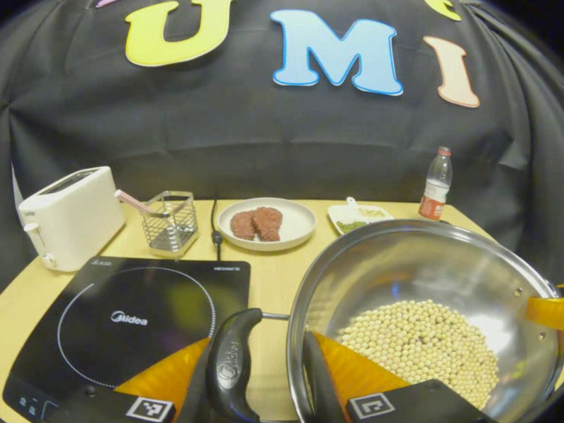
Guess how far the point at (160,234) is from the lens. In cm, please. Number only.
41.4
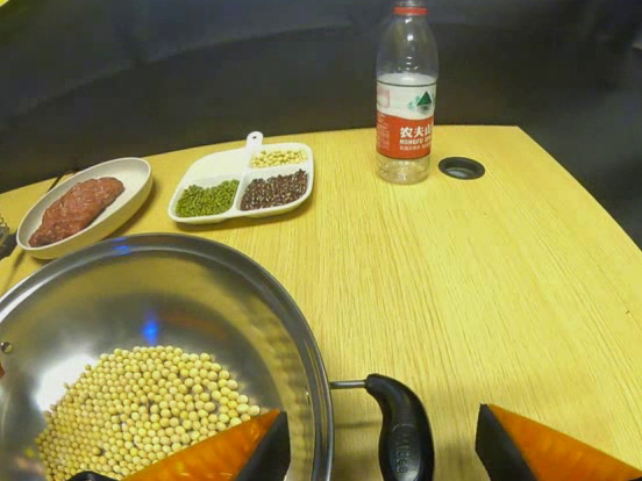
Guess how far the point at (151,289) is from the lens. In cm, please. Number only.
24.2
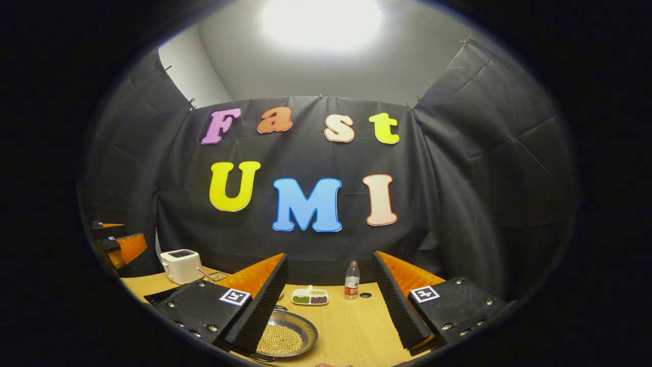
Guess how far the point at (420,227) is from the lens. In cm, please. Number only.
76.9
